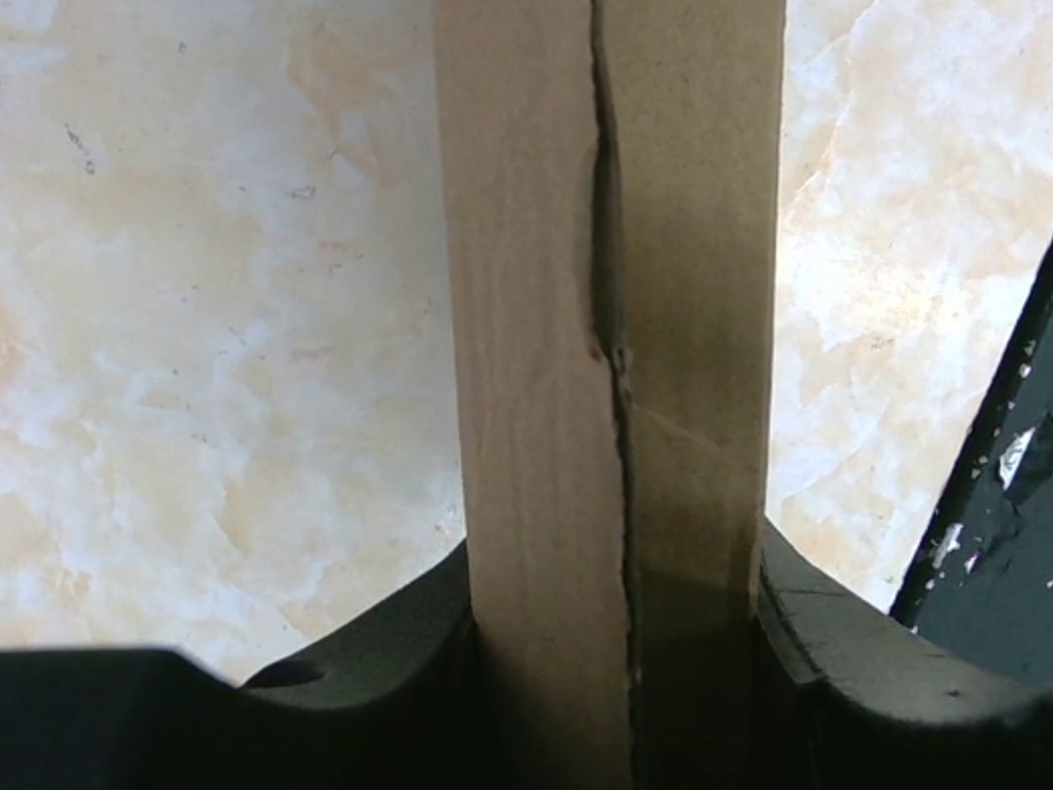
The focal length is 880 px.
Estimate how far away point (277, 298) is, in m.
0.212
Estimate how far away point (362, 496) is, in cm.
22.8
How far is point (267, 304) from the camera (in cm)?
21.3
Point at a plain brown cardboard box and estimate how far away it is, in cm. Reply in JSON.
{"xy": [609, 11], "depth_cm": 7.1}
